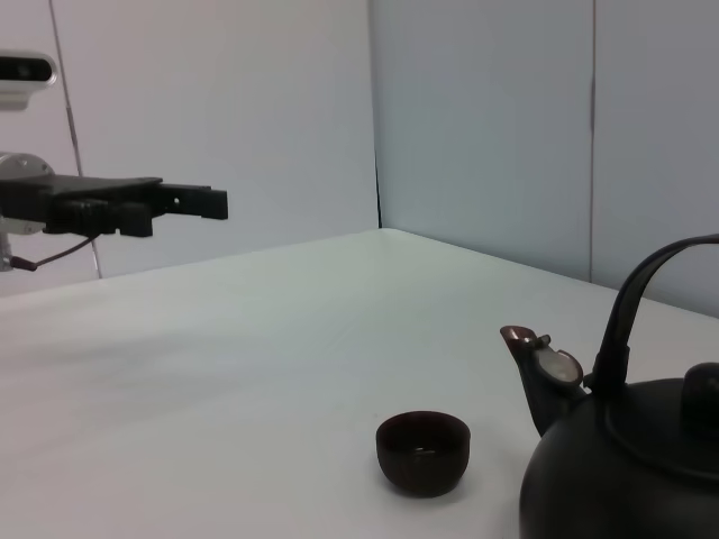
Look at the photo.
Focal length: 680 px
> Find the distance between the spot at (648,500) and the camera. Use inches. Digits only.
8.1
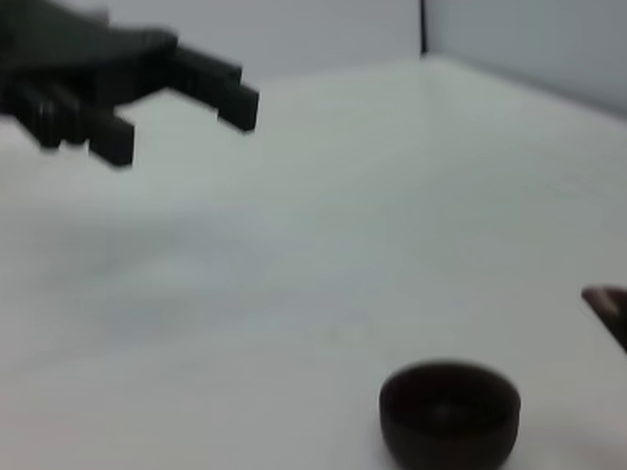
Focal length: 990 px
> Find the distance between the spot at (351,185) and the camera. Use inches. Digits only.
25.7
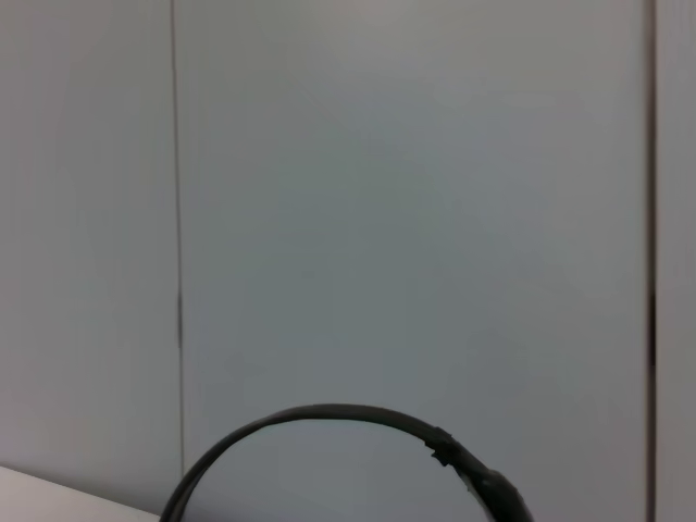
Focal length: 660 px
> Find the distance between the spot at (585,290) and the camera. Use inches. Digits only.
15.1
